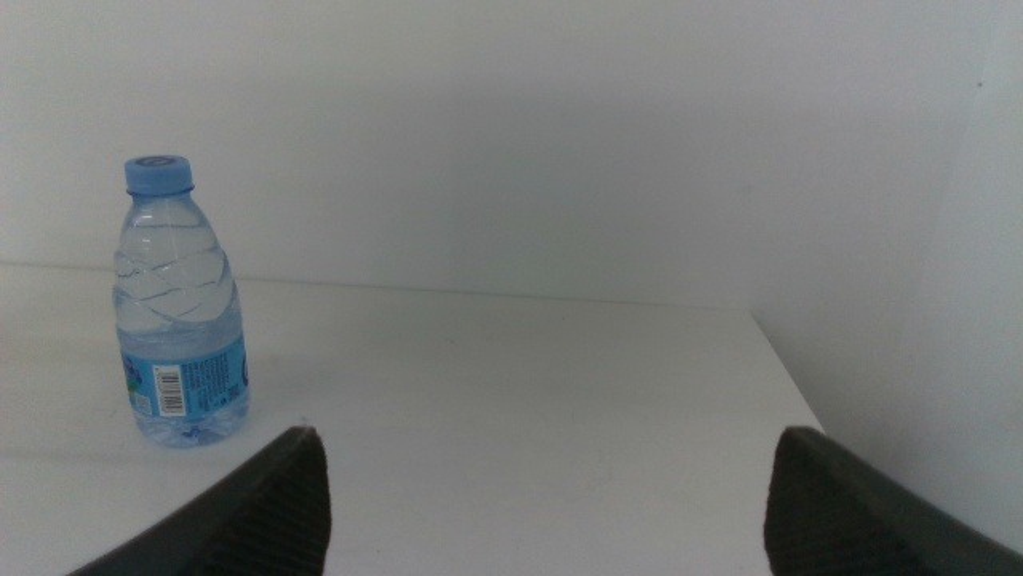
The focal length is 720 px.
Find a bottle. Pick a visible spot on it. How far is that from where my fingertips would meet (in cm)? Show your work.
Where the fingertips would meet: pixel (545, 486), depth ≈ 11.9 cm
Bottle: pixel (176, 290), depth ≈ 39.1 cm
Ahead = object depth − fingertip depth = 39.1 − 11.9 = 27.2 cm
Right of the fingertips ≈ -18.2 cm
Down from the fingertips ≈ -3.3 cm
Straight-line distance = √(ahead² + right² + down²) = √(27.2² + (-18.2)² + (-3.3)²) = 32.9 cm
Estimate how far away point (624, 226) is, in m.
0.627
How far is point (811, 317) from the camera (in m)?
0.659
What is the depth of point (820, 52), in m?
0.562
